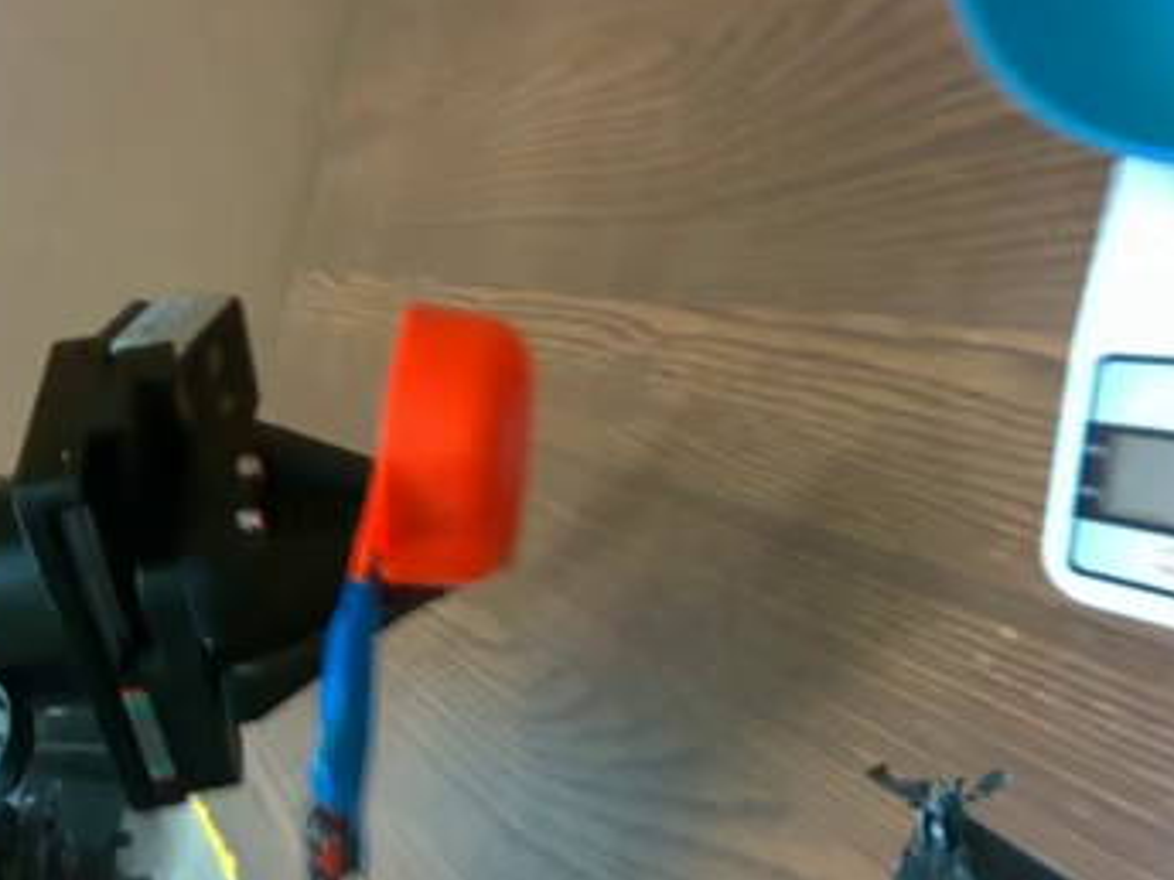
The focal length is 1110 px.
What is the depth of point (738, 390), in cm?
41.7
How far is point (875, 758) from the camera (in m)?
0.335
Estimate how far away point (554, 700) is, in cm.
48.0
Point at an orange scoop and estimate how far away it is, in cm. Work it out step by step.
Location: (441, 516)
Edges: (428, 584), (480, 316)
Apparent size = √((480 − 428)² + (584 − 316)²) = 273 px
Physical size ≈ 5.8 cm
Distance = focal length × physical size ÷ apparent size = 1110 × 5.8 ÷ 273 = 23.6 cm
